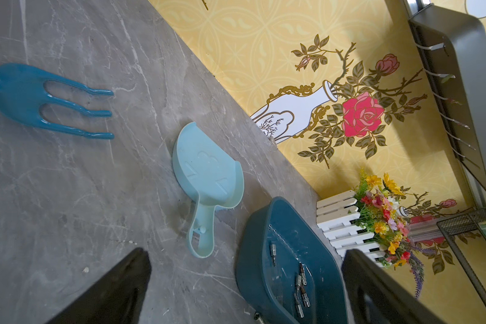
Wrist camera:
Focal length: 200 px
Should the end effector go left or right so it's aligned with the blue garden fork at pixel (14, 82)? left
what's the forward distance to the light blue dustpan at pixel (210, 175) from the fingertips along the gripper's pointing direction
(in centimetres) 23.0
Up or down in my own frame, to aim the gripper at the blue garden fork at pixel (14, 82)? up
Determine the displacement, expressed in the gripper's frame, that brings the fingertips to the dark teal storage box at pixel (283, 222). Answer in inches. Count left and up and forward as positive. -3.1, -8.9, 9.3
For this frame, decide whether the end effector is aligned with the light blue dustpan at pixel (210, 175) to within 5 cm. no
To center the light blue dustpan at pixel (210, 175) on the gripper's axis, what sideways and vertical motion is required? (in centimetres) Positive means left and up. 5.7, -11.7
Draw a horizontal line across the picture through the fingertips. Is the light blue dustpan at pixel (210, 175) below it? no
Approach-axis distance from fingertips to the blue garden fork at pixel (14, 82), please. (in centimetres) 13.7
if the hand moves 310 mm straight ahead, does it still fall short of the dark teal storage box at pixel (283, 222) no
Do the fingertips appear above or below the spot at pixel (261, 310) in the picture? above
